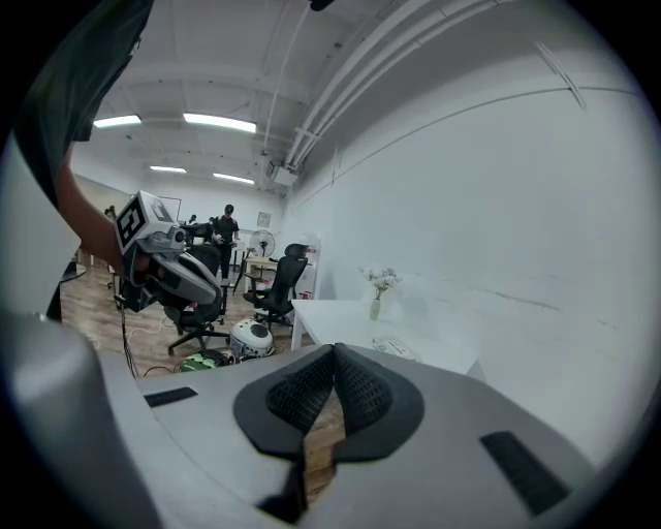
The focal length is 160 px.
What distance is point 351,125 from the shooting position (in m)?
2.013

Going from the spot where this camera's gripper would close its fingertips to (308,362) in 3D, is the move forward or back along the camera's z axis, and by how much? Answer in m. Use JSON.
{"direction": "back", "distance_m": 0.021}

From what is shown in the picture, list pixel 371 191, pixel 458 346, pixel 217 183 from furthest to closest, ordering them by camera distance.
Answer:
pixel 217 183 → pixel 371 191 → pixel 458 346

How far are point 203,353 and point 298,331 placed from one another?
88.4 centimetres

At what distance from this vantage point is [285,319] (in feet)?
7.963

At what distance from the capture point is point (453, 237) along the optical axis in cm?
77.1

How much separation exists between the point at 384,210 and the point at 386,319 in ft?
3.009

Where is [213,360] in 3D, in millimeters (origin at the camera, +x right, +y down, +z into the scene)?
(-979, 789, 992)

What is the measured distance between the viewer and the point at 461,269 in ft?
2.364

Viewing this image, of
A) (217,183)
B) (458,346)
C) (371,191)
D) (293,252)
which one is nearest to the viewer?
(458,346)

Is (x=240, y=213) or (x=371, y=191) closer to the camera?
(x=371, y=191)

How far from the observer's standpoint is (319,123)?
1.832 m

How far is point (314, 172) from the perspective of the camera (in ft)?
10.691

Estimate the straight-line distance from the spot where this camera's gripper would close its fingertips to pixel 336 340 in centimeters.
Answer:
63.5

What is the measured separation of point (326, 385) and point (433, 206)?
1.157 m

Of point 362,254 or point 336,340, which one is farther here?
point 362,254

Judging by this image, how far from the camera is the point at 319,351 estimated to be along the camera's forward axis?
0.328ft

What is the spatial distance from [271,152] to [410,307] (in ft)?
15.112

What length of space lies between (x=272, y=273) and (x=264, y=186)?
3236 mm

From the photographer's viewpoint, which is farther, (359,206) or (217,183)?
(217,183)

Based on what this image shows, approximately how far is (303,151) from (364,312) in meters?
3.088

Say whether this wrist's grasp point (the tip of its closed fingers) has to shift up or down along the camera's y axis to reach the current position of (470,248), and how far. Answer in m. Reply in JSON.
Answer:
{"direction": "up", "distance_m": 0.142}

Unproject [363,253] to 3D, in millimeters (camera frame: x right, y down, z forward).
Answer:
(310, -110, 1522)

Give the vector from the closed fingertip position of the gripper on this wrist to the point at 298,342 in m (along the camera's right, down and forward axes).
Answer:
(-0.244, 0.544, 1.011)

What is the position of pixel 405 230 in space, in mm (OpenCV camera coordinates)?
(551, -254, 1093)

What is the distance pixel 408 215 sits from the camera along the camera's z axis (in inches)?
42.45

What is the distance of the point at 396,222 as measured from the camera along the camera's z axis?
3.881 ft
